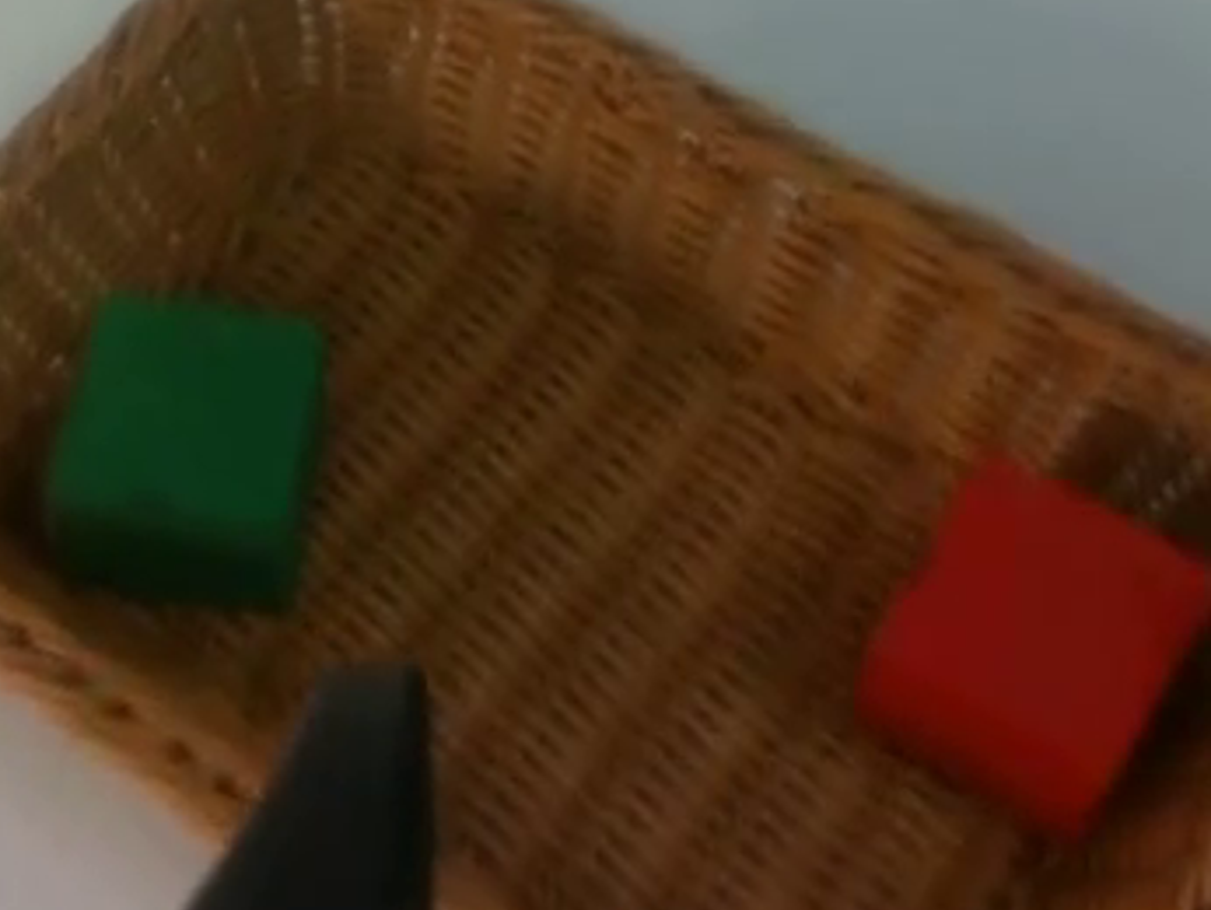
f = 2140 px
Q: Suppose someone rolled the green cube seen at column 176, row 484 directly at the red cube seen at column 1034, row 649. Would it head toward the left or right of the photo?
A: Right.
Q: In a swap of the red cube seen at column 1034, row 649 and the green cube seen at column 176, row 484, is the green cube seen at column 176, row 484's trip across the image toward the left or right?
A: Right.
